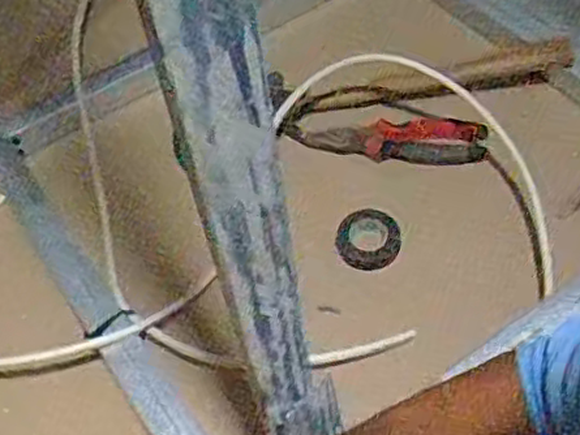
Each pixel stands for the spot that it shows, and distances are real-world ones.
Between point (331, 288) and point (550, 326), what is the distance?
213mm

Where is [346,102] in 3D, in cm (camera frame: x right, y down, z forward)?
(6.5, -13.4, 88.0)

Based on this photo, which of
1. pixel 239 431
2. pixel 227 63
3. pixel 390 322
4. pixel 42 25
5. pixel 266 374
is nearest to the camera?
pixel 227 63

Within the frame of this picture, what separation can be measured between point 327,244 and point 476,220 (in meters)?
0.164

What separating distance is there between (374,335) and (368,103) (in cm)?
28.2

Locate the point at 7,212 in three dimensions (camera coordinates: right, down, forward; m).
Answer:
(-0.287, -0.005, 0.785)

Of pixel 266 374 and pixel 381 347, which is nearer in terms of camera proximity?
pixel 266 374

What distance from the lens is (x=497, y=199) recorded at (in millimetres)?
795

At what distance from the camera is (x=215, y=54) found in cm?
25.3

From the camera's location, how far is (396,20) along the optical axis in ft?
3.009

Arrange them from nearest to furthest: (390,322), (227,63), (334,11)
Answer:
(227,63)
(390,322)
(334,11)

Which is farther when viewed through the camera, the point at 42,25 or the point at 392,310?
the point at 42,25

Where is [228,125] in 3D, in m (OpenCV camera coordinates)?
(-0.022, -0.034, 0.278)

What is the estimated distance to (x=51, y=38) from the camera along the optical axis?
0.833 metres

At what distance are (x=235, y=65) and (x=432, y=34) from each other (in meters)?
0.743

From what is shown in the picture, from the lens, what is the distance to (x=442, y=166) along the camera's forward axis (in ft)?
2.678

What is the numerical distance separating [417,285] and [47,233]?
1.232ft

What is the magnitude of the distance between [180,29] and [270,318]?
183 mm

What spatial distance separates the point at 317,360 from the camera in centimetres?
67.7

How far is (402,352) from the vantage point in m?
0.711

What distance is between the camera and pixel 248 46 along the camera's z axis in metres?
0.258

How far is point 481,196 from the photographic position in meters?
0.799
